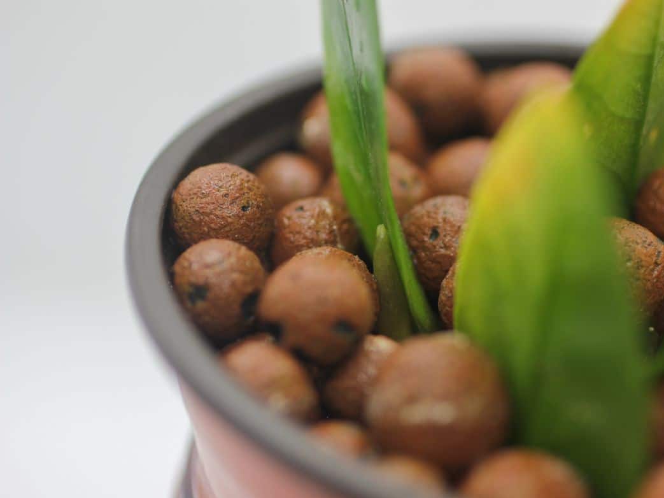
- measured depth of the brown clay ball at pixel (x=438, y=402): 13 cm
- straight-line distance the brown clay ball at pixel (x=438, y=402) to the green leaf at pixel (x=390, y=291): 3 cm
